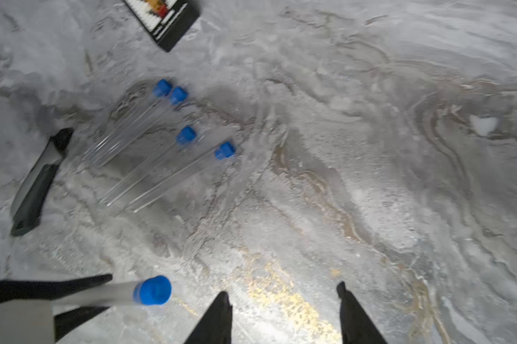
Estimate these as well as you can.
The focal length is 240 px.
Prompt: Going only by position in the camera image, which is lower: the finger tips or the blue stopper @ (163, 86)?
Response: The finger tips.

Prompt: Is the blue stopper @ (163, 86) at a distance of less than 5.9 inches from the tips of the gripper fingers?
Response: No.

